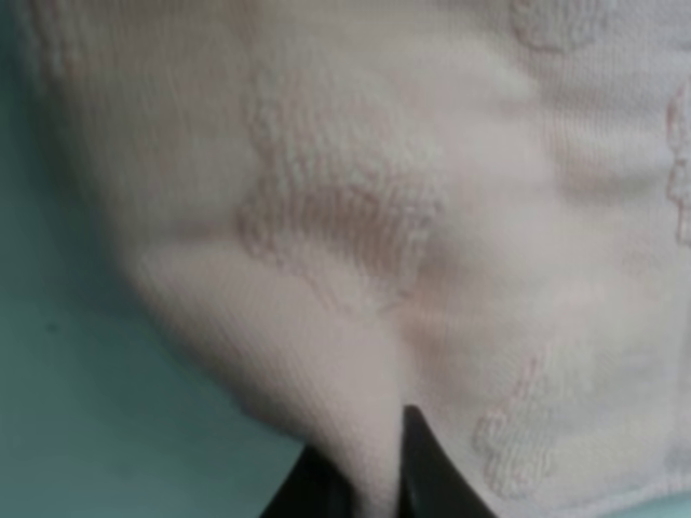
in the picture how much farther away the surface at <566, 464> is than the surface at <195, 139>
In mm, please.
Answer:
42 millimetres
What is the Euclidean distance between the surface at <566, 464> and the surface at <14, 37> in mm?
Answer:
146 millimetres
Depth estimate for the surface at <108, 283>, please. In mm, please.
Answer:
129 millimetres
How far does the camera sit from the surface at <56, 353> in mm?
Answer:
132 millimetres
Does the surface at <14, 37> lie beyond 70 millimetres of the camera?
Answer:
Yes
Measure how far the surface at <40, 233> and the surface at <108, 283> are from each other. In mm, please.
Answer:
15 millimetres
Which one is closer up, the surface at <539, 303> or the surface at <40, 233>?
Answer:
The surface at <40, 233>
Distance, the surface at <195, 139> to the surface at <56, 353> in mm?
Answer:
53 millimetres
